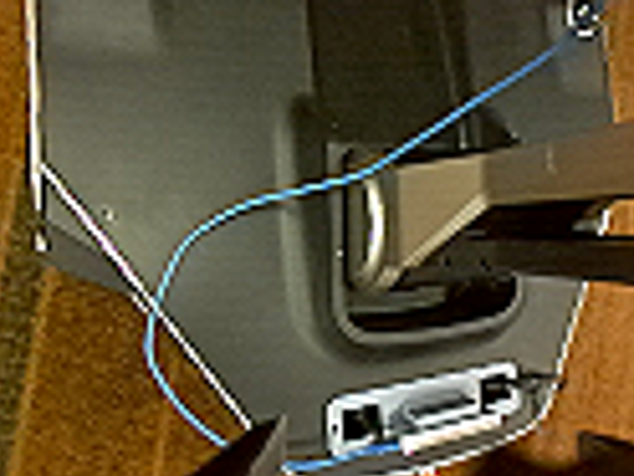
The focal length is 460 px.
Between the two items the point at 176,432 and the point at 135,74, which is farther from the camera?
the point at 176,432

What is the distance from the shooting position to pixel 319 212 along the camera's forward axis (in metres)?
0.392

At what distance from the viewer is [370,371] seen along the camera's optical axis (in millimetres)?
420

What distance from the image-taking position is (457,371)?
457mm

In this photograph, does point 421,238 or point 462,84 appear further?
point 462,84

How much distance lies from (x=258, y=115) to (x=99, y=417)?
487mm

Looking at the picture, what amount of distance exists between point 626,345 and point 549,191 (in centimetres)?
107.3

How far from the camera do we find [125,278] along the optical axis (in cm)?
41.5

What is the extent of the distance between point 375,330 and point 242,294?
0.399 feet

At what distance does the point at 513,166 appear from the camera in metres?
0.247

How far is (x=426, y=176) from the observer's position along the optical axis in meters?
0.303

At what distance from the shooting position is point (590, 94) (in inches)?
22.09

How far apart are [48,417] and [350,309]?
1.463 feet

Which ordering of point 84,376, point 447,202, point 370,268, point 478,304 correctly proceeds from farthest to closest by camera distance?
point 84,376 > point 478,304 > point 370,268 > point 447,202

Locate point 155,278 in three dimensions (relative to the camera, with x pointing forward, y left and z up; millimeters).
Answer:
(369, 124, -32)

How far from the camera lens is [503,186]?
0.255 metres

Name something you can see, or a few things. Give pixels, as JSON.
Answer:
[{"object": "blue cable", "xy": [237, 212]}]

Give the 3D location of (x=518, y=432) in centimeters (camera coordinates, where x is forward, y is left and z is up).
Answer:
(47.5, -21.3, -20.6)
